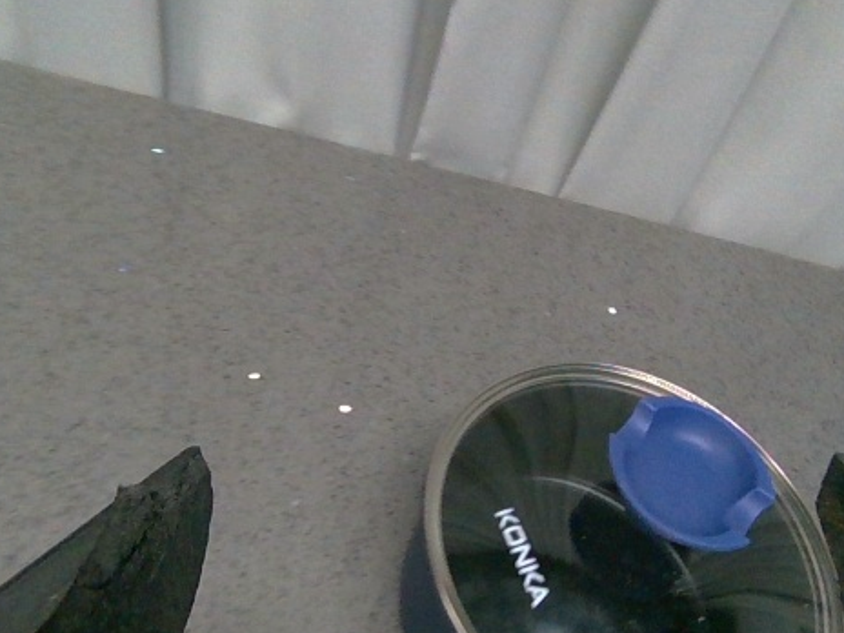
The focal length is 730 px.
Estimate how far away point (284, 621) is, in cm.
31.3
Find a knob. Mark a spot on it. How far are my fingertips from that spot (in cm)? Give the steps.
Where the fingertips would meet: pixel (514, 479), depth ≈ 10.2 cm
Knob: pixel (688, 472), depth ≈ 25.9 cm
Forward = object depth - fingertip depth = 25.9 - 10.2 = 15.7 cm
Right of the fingertips ≈ 7.8 cm
Down from the fingertips ≈ 2.6 cm
Straight-line distance = √(forward² + right² + down²) = √(15.7² + 7.8² + 2.6²) = 17.7 cm
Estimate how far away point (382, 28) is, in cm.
50.3
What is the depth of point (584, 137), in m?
0.558
